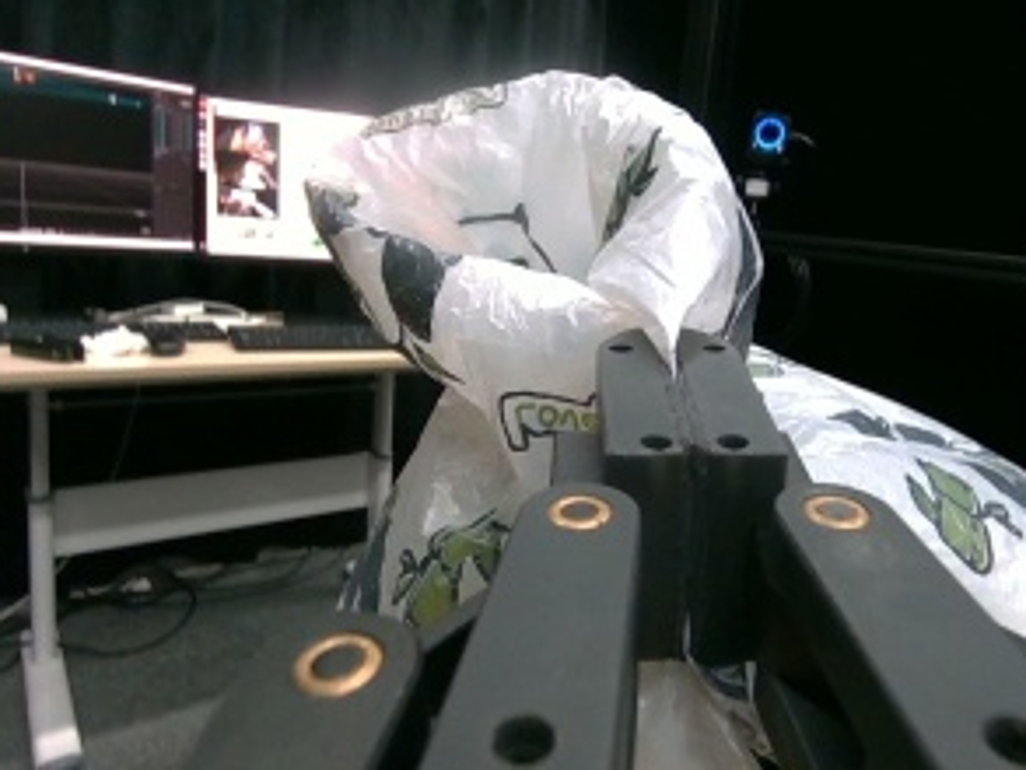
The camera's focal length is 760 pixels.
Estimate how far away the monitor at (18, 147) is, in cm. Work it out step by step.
True span ≈ 33.9 cm
Edge pixels: (14, 242), (23, 57)
Span in pixels = √((23 − 14)² + (242 − 57)²) = 185 px
Distance from the camera = focal length × true span / span in pixels = 760 × 33.9 / 185 = 139.3 cm
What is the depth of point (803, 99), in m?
1.393
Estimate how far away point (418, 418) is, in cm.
222.9
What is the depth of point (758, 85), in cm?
147.6
